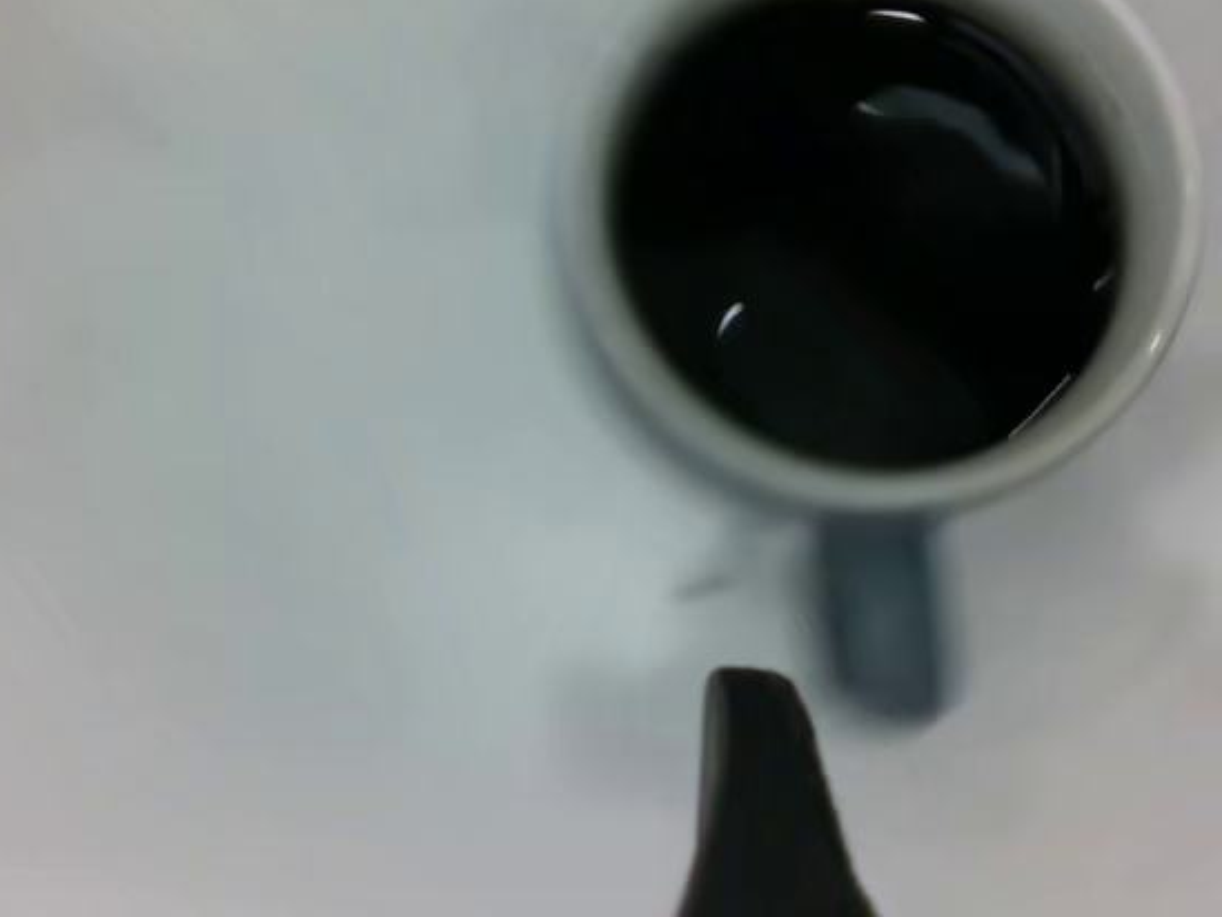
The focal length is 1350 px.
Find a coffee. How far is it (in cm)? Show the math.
Position in the image: (862, 199)
Edges: (629, 107), (1099, 342)
Size in pixels = √((1099 - 629)² + (342 - 107)²) = 525 px
Actual size ≈ 10.7 cm
Depth = focal length × actual size / size in pixels = 1350 × 10.7 / 525 = 27.5 cm
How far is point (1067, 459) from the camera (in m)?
0.274
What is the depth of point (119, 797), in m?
0.301
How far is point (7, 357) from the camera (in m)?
0.308
